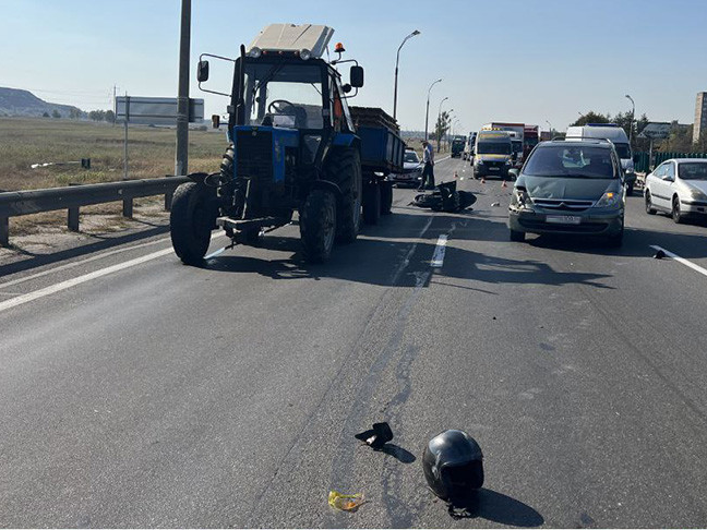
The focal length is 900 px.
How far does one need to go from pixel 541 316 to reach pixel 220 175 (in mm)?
5819

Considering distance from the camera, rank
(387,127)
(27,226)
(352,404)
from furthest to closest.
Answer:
(387,127), (27,226), (352,404)

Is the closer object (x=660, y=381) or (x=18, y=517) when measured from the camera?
(x=18, y=517)

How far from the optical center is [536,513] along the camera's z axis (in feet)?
13.7

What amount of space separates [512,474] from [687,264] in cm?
959

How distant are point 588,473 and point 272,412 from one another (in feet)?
6.42

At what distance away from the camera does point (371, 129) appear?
18.1 m

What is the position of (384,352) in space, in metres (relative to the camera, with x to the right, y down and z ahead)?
(0.25, 0.70, 7.23)

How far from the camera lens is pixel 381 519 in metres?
4.09

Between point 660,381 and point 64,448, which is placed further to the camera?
point 660,381

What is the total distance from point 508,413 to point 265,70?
9.54 metres

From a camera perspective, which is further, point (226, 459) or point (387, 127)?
point (387, 127)

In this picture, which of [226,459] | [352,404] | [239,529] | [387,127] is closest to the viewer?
[239,529]

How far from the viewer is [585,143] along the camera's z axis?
1666 cm

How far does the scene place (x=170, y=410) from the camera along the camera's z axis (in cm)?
562

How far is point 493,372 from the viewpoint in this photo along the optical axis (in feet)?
21.9

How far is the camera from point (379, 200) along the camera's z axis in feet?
61.8

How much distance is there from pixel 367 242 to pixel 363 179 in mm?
3042

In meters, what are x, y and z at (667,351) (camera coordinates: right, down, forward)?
(2.59, 0.72, 7.47)

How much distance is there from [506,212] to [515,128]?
35.8 meters

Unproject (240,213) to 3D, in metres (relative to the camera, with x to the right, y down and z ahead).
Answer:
(-1.57, -0.72, 12.55)

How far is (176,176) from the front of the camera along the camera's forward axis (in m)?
20.3

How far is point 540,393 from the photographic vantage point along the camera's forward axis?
20.2 ft
